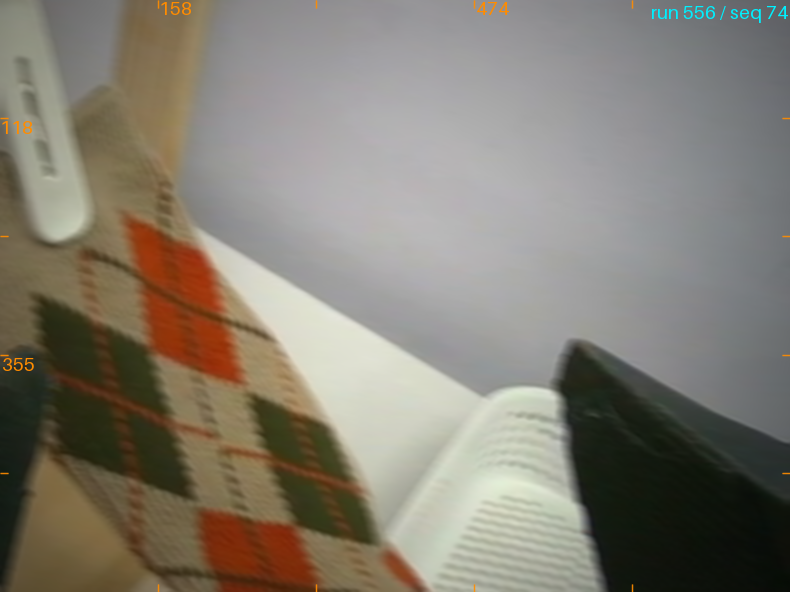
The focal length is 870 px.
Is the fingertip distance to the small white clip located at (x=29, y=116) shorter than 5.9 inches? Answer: Yes
